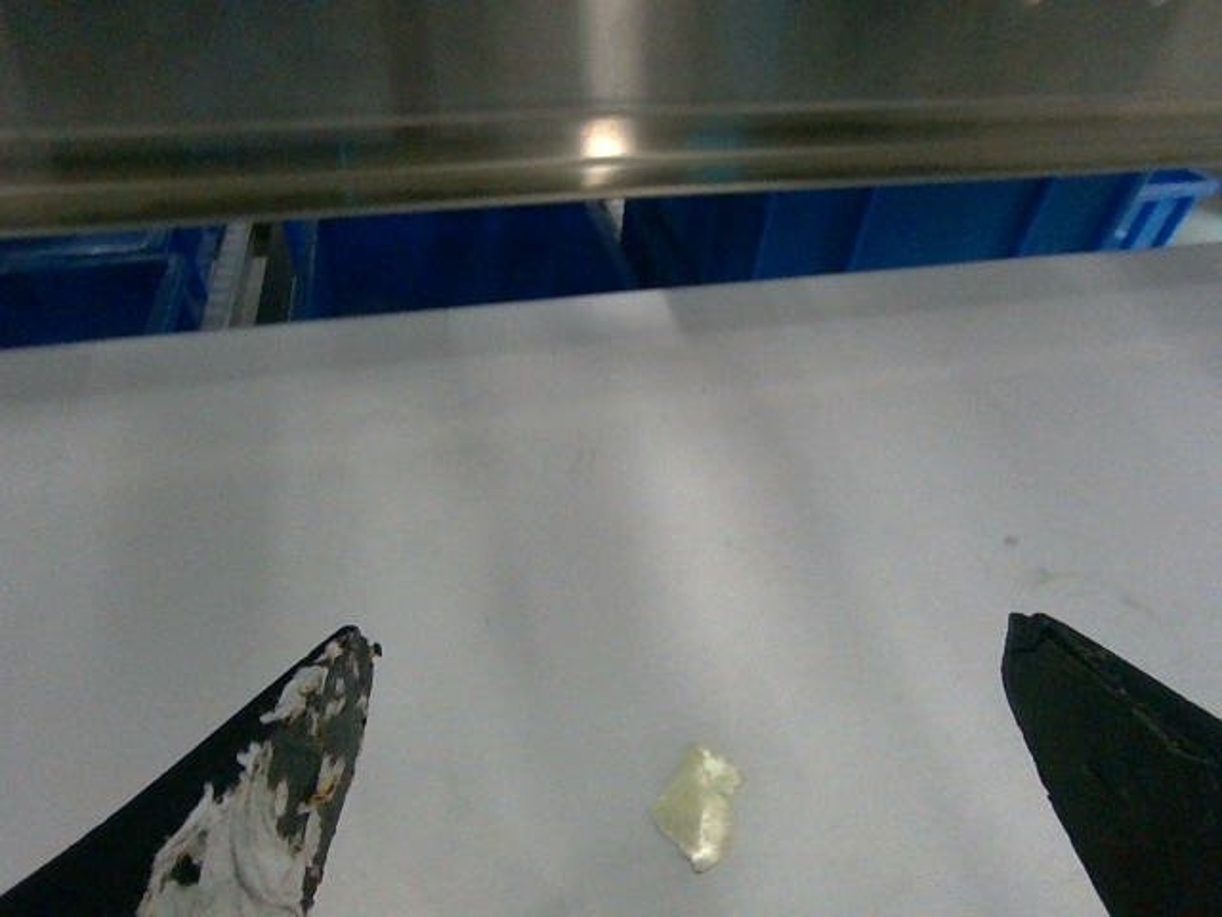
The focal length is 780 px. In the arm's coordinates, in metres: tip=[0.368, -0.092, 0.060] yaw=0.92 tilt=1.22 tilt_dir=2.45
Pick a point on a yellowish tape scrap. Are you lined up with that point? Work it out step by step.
Yellowish tape scrap: pixel (697, 805)
Spot straight below the gripper: (602, 897)
Error right in the picture ~ 0.030 m
Error up in the picture ~ 0.027 m
Picture right, in the arm's axes = (cos(yaw), sin(yaw)) = (cos(0.92), sin(0.92)) = (0.606, 0.796)
Picture up, in the arm's axes = (-sin(yaw), cos(yaw)) = (-0.796, 0.606)
Move = error right * picture right + error up * picture up = 0.030 * (0.606, 0.796) + 0.027 * (-0.796, 0.606) = (-0.003, 0.040) m
Target = tip + move = (0.368, -0.092) + (-0.003, 0.040) = (0.365, -0.052) m
Length of the move = sqrt((-0.003)**2 + 0.040**2) = 0.040 m
Lined up (within 0.02 m)? 0.040 >= 0.02, so no
